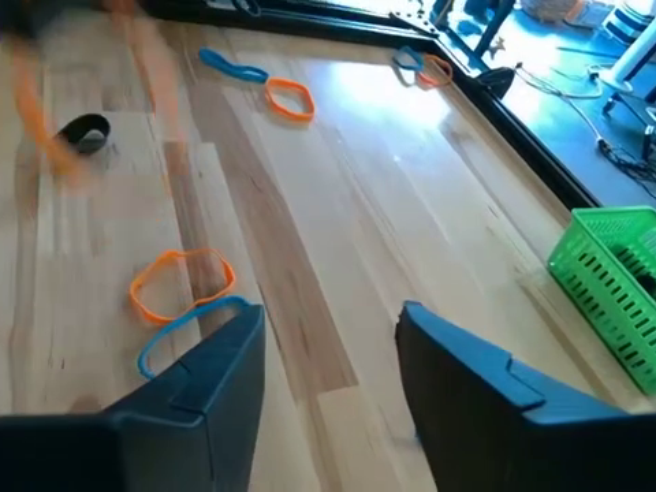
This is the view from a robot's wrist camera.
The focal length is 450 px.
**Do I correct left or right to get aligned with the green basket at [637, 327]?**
right

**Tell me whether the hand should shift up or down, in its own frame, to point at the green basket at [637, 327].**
down

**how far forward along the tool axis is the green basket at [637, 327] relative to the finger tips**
18.4 cm

